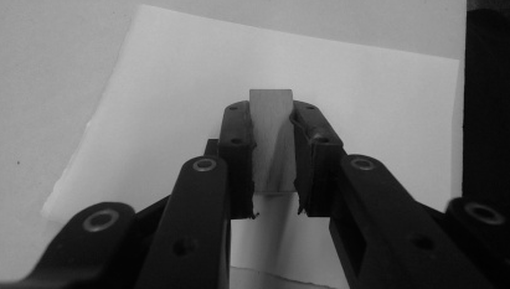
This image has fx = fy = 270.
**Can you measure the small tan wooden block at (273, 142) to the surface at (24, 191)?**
10.2 centimeters

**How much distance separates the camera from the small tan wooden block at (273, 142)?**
9.8 centimeters

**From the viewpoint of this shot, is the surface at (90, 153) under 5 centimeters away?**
nope

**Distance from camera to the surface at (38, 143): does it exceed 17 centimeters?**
nope

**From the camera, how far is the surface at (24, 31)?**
12.2 centimeters

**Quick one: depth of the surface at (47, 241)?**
10.4 centimeters

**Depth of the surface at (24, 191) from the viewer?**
10.7 centimeters

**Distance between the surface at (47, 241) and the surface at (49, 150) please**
3.6 centimeters

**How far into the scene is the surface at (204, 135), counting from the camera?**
11.3 centimeters

